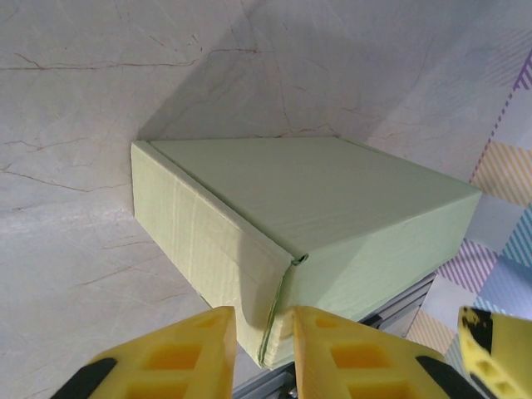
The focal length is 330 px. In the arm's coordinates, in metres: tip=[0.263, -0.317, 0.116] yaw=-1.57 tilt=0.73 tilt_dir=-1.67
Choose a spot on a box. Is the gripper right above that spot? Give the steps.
Box: at (332, 208)
Going straight down, the gripper lands at: (257, 318)
Gap right in the image ≈ 0.040 m
Gap up in the image ≈ 0.018 m
Image right, in the arm's axes = (cos(yaw), sin(yaw)) = (cos(-1.57), sin(-1.57)) = (0.001, -1.000)
Image up, in the arm's axes = (-sin(yaw), cos(yaw)) = (1.000, 0.001)
Move = gap right × image right + gap up × image up = 0.040 × (0.001, -1.000) + 0.018 × (1.000, 0.001) = (0.018, -0.040) m
Target = tip + move = (0.263, -0.317) + (0.018, -0.040) = (0.281, -0.357) m
Distance to move = √(0.018² + (-0.040)²) = 0.044 m
Lined up (within 0.02 m)? 0.044 ≥ 0.02, so no
